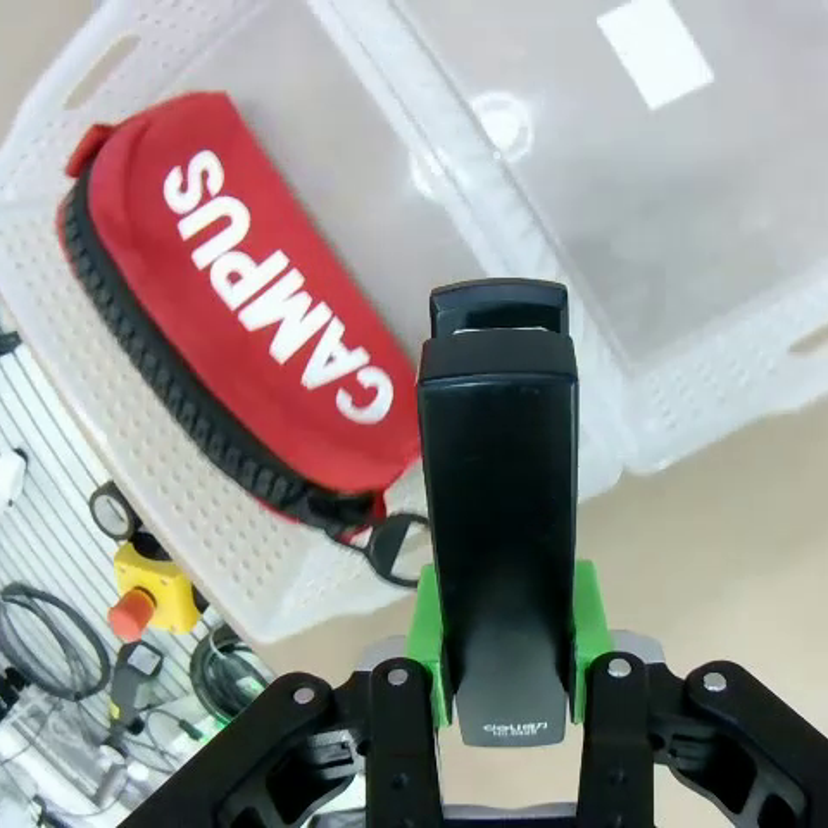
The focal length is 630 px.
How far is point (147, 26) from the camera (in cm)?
20.9
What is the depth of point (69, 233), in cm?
19.8
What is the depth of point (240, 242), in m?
0.25
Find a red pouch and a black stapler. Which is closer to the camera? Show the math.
Red pouch: at (242, 294), depth ≈ 24.7 cm
Black stapler: at (497, 518), depth ≈ 10.6 cm
Depths: 10.6 < 24.7
Closer to the camera: black stapler
